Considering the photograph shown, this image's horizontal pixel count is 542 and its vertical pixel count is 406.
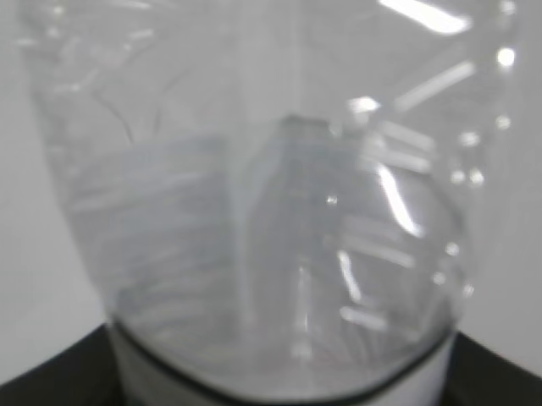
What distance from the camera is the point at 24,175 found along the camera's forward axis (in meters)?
0.290

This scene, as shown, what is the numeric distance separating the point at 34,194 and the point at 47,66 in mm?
95

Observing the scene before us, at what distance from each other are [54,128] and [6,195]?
65mm

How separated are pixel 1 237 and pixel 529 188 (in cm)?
38.8

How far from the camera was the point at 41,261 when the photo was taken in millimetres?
313

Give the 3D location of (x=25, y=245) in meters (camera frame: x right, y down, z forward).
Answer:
(-0.175, 0.041, 0.297)

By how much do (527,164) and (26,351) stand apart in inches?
16.02

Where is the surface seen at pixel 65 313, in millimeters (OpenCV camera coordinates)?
(-169, 102, 341)

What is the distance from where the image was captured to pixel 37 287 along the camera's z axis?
30.9 cm

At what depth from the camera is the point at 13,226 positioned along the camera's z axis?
281 mm

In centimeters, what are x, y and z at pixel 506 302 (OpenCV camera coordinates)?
(17.9, 8.8, 32.1)

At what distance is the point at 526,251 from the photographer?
0.326 meters

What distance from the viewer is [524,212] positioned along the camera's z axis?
1.087 feet

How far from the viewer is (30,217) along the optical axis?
0.971ft

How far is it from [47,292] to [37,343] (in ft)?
0.122

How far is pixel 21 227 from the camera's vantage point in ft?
0.949

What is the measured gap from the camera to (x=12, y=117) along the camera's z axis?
28.1cm

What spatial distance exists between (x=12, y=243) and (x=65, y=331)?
0.325 feet
